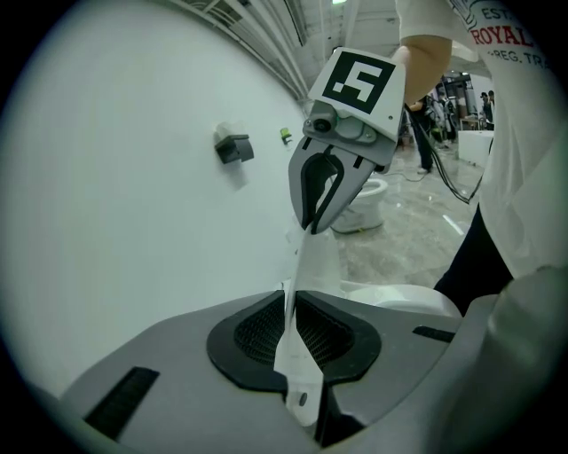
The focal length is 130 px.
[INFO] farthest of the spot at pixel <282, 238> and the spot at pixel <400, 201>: The spot at pixel <400, 201>.
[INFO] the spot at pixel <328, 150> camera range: 5.4 in.
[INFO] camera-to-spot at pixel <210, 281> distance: 16.6 in.
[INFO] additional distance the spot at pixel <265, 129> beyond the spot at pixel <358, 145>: 37.1 in.
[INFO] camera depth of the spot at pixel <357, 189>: 5.0 in.
